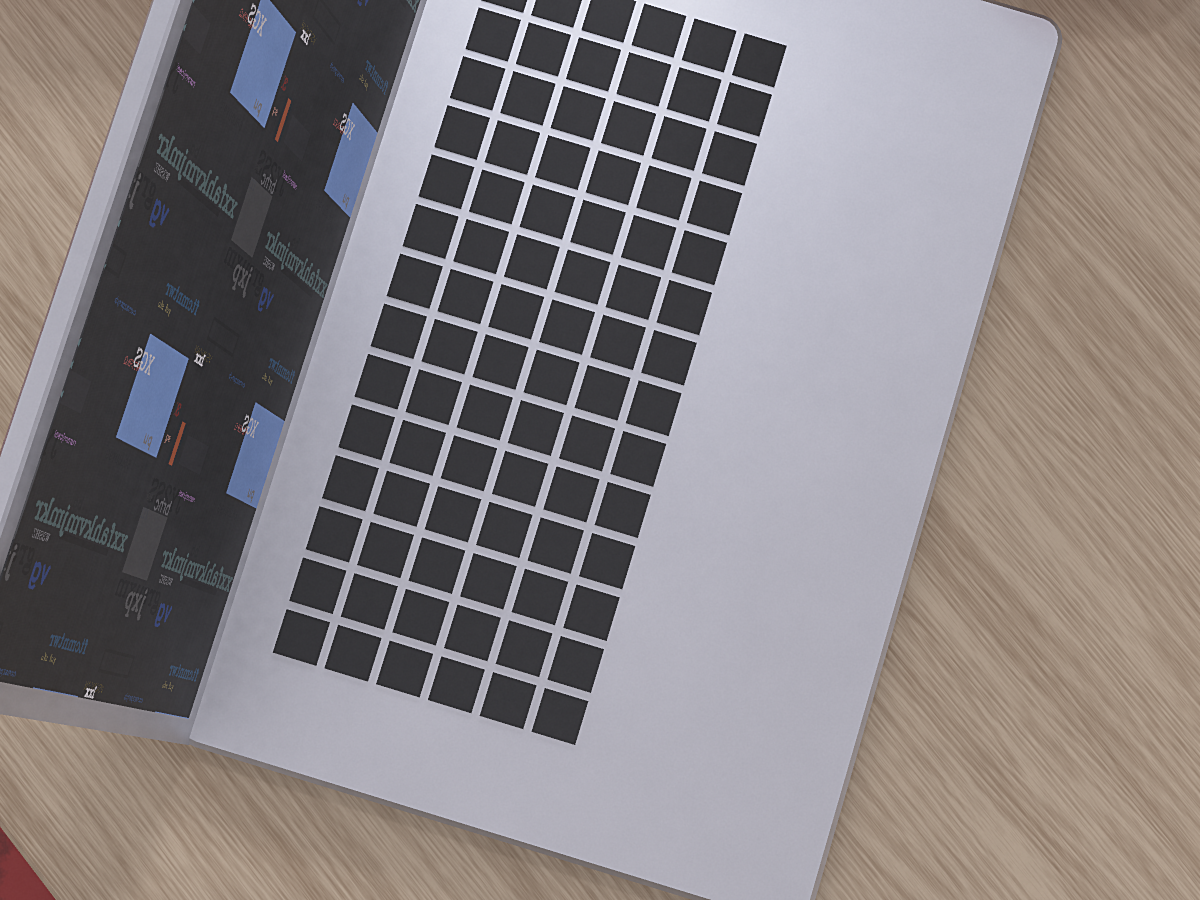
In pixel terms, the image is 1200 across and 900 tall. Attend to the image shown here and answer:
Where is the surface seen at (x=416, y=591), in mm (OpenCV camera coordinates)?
(-65, 50, 869)

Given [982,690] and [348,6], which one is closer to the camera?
[348,6]

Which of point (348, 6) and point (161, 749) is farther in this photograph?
point (161, 749)

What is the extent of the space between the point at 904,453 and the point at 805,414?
0.038 m

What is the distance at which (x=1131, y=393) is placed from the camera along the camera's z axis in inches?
35.13

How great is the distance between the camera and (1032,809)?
87.4cm

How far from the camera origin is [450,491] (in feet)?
2.864

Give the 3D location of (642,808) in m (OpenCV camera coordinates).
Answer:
(0.015, 0.125, 0.861)

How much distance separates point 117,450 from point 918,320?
0.995ft

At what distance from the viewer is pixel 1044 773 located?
0.876m

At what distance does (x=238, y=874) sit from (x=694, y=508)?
206 mm

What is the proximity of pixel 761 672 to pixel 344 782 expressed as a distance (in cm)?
15.1

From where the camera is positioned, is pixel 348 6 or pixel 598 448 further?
pixel 598 448

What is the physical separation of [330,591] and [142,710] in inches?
3.47

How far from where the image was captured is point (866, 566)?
87.2cm

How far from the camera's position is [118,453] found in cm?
72.9

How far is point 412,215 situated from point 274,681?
0.568ft

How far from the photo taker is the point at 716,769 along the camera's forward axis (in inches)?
33.97

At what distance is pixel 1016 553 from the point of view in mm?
885

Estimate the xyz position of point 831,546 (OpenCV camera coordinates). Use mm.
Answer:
(82, 34, 873)

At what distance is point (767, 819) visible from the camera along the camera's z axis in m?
0.861
